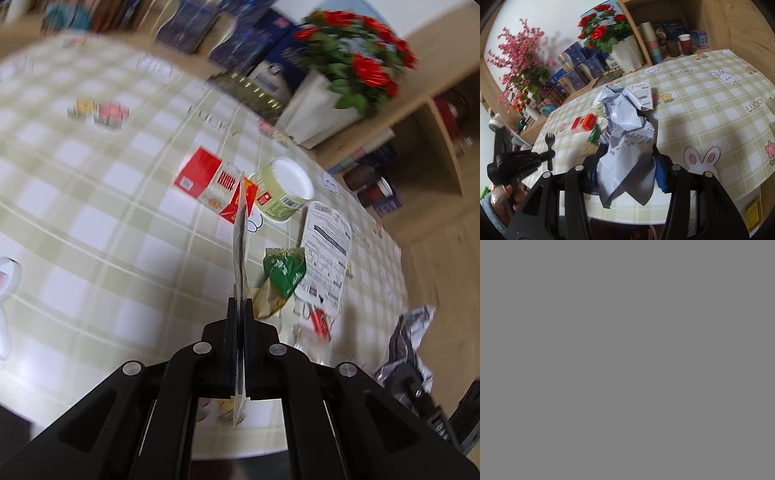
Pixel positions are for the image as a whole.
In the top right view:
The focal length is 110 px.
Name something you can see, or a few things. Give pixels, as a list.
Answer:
- crumpled grey plastic mailer bag (625, 129)

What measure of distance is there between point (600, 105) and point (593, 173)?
0.28 m

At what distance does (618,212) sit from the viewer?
0.15 metres

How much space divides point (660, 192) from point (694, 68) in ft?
1.36

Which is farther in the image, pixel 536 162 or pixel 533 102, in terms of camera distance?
pixel 533 102

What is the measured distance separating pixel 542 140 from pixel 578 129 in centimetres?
33.9

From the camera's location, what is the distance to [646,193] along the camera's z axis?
0.286 ft

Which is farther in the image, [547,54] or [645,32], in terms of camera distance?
[547,54]

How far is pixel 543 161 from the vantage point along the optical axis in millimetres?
192

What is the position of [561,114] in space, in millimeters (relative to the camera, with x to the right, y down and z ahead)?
(-375, -23, 573)

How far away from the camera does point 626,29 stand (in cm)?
42.2

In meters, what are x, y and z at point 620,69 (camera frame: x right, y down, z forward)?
(-0.043, -0.314, 0.694)

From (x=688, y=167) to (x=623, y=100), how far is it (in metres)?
0.16

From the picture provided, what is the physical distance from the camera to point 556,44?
707mm

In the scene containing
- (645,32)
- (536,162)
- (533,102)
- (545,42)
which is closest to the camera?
(536,162)

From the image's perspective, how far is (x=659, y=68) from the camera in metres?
0.44

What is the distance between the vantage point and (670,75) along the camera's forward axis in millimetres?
371

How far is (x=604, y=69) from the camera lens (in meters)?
0.77
